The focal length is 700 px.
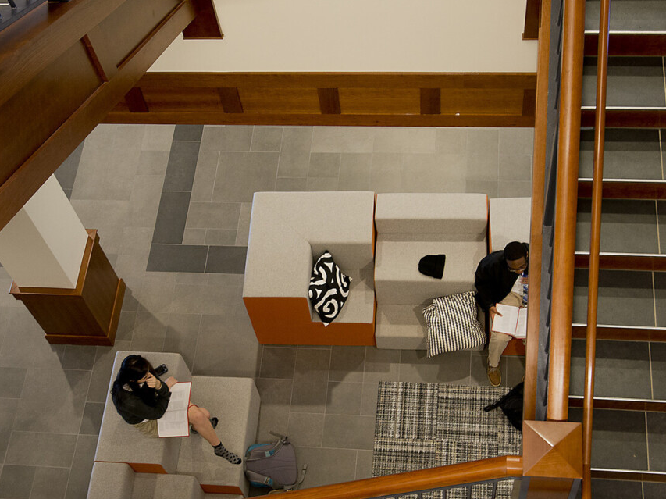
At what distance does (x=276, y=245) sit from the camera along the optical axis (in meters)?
5.35

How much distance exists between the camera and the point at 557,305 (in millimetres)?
2638

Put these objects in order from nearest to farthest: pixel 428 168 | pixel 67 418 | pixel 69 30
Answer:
pixel 69 30 < pixel 67 418 < pixel 428 168

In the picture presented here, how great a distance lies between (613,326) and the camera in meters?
3.05

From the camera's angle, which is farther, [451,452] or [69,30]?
[451,452]

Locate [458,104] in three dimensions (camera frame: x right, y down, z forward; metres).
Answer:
(0.86, -0.99, 4.88)

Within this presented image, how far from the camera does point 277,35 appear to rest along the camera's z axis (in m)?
4.49

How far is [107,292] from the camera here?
593 cm

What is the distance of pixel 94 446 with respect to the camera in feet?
17.7

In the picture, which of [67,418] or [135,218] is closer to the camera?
[67,418]

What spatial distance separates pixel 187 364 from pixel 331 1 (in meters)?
3.08

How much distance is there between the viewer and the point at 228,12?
4.42 metres

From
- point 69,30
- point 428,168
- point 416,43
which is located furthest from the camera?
point 428,168

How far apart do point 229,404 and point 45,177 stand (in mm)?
2700

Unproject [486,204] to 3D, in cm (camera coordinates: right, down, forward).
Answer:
(118, -34, 542)

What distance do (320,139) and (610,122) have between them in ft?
12.7

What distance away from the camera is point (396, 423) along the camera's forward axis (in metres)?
5.23

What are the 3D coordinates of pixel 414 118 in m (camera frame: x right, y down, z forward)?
(0.57, -0.92, 5.01)

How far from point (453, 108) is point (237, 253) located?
2475 millimetres

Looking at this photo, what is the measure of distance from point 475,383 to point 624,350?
2.29m

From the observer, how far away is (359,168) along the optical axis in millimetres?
6697

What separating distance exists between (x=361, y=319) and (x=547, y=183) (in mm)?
2464

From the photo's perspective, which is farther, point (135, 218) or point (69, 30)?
point (135, 218)
